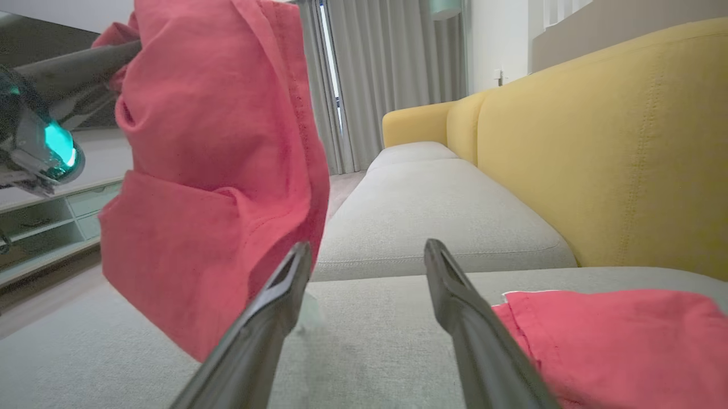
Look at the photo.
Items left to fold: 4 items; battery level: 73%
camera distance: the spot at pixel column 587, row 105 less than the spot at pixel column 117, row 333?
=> No.
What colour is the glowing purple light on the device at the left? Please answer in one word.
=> Turquoise
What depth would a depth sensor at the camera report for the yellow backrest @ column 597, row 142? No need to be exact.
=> ~470 mm.
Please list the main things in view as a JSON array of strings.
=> ["red cloth held up on the left", "red cloth lying on the right", "sofa", "curtains", "cabinet", "gripper fingers", "robotic arm part with a glowing light"]
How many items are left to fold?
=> 4 items
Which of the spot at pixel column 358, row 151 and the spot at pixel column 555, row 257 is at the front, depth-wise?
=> The spot at pixel column 555, row 257.
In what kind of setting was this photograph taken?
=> The photograph was taken in what appears to be a living room.
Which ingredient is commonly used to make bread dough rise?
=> Yeast
